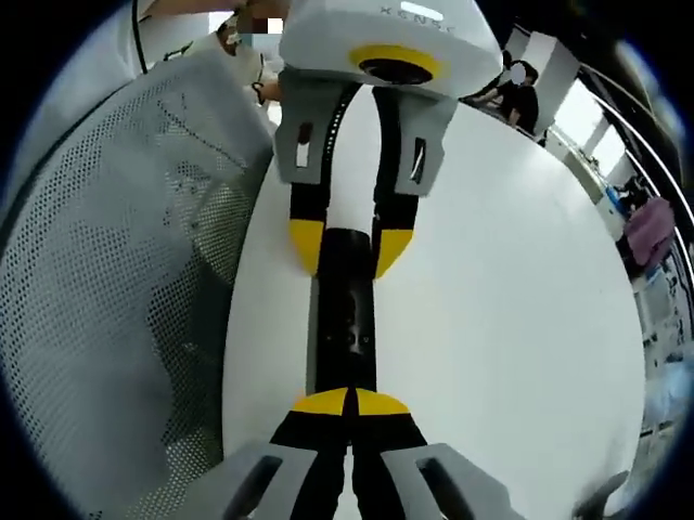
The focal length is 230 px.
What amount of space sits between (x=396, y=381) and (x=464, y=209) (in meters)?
0.206

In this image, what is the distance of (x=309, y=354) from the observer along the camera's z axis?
144 millimetres

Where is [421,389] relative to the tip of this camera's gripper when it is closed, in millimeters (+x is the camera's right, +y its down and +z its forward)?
(41, 26, 17)

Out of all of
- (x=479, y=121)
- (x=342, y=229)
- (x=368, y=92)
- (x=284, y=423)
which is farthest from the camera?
(x=479, y=121)

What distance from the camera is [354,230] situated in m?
0.191

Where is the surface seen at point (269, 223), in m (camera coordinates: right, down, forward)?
(-0.069, -0.046, 0.187)

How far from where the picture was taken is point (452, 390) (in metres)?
0.146

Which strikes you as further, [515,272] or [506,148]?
[506,148]

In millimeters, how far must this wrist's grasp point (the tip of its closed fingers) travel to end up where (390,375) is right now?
30

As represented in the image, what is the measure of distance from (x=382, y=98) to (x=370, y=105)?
33.0 centimetres

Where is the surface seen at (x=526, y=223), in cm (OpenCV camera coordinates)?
(26.2, -7.8, 25.6)

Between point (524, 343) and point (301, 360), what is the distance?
0.207 meters

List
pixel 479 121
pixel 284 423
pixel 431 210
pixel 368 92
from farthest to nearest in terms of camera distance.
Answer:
pixel 479 121, pixel 368 92, pixel 431 210, pixel 284 423

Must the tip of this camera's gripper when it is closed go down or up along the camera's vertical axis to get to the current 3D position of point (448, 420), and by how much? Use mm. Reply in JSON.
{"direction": "down", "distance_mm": 52}

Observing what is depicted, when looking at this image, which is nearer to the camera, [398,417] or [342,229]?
[398,417]

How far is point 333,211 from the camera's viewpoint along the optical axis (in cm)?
20.3

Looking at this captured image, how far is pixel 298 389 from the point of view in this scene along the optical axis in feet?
0.439

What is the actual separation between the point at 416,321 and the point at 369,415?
10.2 centimetres

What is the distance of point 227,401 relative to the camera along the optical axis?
0.121m

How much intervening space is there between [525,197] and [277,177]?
1.281ft

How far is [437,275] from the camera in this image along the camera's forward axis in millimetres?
189

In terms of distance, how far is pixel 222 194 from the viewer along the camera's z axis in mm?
178

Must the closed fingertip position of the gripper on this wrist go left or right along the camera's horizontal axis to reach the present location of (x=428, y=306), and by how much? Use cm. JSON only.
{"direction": "right", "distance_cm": 5.3}

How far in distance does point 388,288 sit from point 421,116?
0.410 feet

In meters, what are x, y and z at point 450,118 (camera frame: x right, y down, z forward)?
(0.056, -0.087, 0.094)

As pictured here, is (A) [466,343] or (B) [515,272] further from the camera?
(B) [515,272]

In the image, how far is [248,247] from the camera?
175 millimetres
